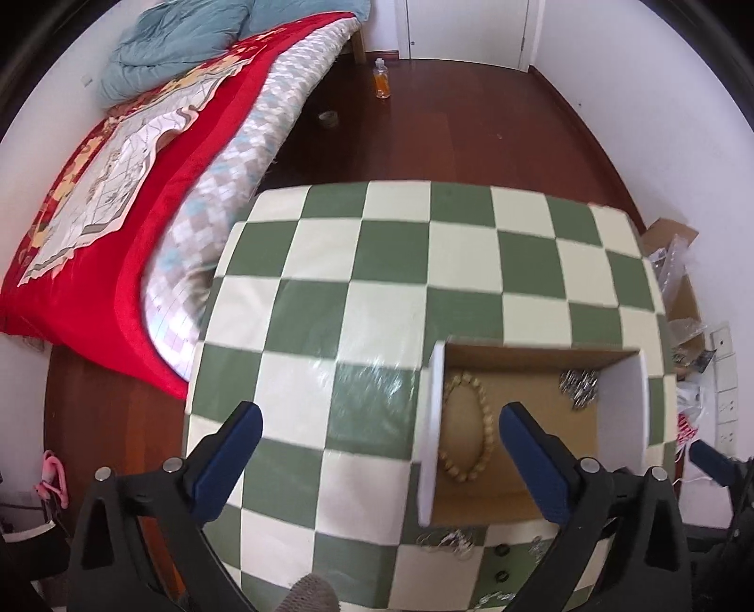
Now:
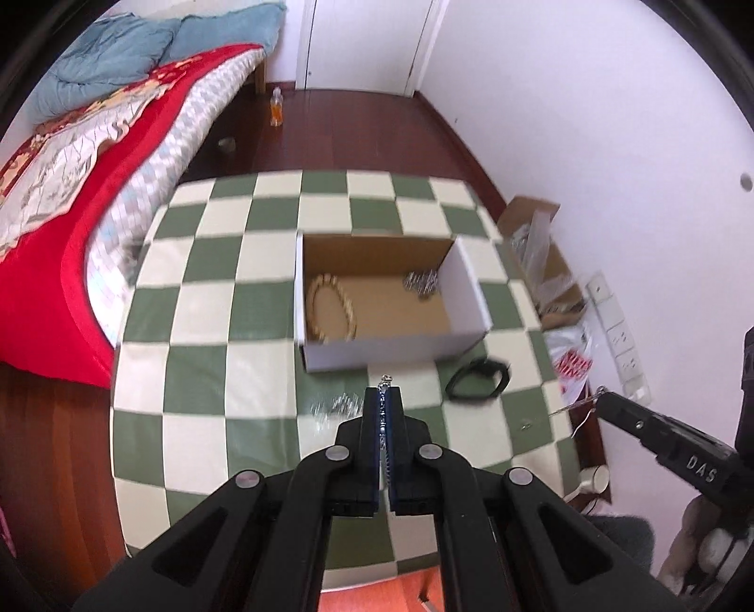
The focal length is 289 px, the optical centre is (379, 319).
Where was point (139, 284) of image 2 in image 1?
[209, 338]
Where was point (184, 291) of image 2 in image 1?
[267, 361]
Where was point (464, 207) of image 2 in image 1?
[630, 254]
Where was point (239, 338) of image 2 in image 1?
[340, 444]
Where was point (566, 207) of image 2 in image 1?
[703, 235]
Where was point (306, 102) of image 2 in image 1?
[412, 74]
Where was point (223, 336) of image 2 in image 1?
[319, 435]
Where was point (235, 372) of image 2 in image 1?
[332, 486]
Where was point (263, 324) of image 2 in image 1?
[374, 429]
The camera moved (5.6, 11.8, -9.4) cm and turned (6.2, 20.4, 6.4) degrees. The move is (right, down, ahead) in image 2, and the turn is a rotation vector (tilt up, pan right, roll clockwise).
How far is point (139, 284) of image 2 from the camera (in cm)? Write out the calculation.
In image 1: (209, 338)
Lens distortion: too large to triangulate
Estimated depth: about 28.3 cm
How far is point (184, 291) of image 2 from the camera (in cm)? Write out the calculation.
In image 1: (267, 361)
Lens distortion: too large to triangulate
Estimated depth: about 29.6 cm
